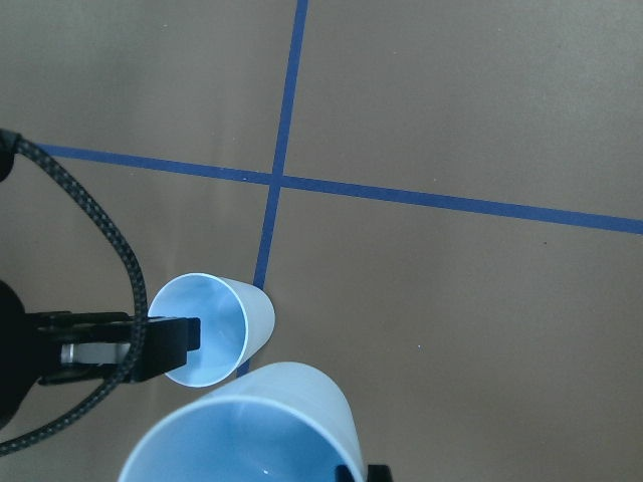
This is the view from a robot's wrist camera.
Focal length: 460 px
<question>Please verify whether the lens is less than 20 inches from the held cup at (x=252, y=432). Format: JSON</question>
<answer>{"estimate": true}</answer>
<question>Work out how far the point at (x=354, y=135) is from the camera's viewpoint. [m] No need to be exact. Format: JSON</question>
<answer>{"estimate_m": 0.38}</answer>
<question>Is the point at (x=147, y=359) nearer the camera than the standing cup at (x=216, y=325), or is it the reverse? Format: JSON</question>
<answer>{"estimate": "point at (x=147, y=359)"}</answer>
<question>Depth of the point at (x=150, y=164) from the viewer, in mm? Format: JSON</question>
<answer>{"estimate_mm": 424}</answer>
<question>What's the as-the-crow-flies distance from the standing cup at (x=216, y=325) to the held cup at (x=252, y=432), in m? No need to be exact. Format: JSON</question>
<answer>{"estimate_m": 0.18}</answer>
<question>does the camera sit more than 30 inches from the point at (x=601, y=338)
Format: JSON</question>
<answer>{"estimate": false}</answer>
